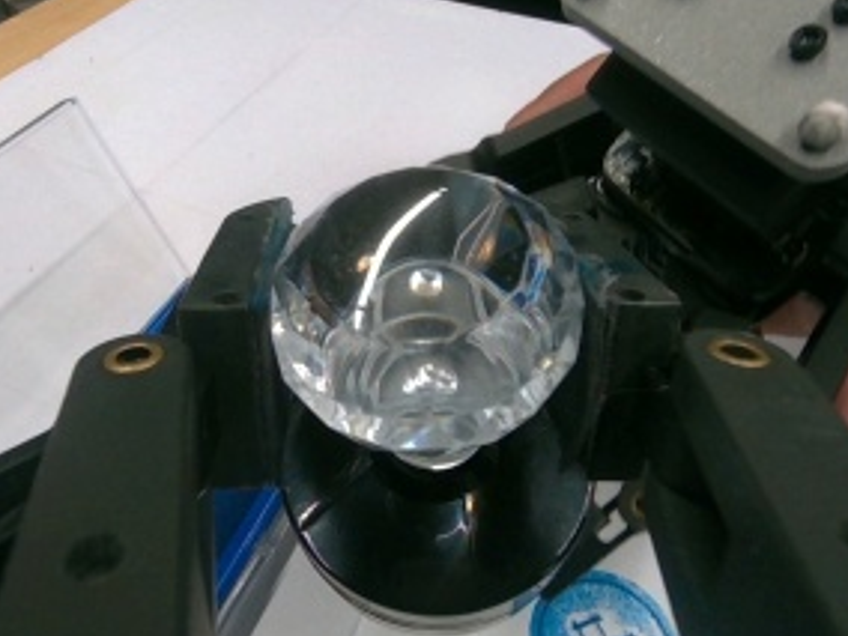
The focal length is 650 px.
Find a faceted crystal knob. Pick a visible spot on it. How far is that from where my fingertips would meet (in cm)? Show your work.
Where the fingertips would meet: at (399, 268), depth ≈ 10.8 cm
Faceted crystal knob: at (428, 288), depth ≈ 9.3 cm
Ahead = object depth - fingertip depth = 9.3 - 10.8 = -1.5 cm
Right of the fingertips ≈ 0.3 cm
Down from the fingertips ≈ 0.3 cm
Straight-line distance = sqrt(ahead^2 + right^2 + down^2) = sqrt((-1.5)^2 + 0.3^2 + 0.3^2) = 1.6 cm
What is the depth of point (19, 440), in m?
0.236
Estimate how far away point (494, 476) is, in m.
0.098
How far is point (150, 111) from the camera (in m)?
0.379
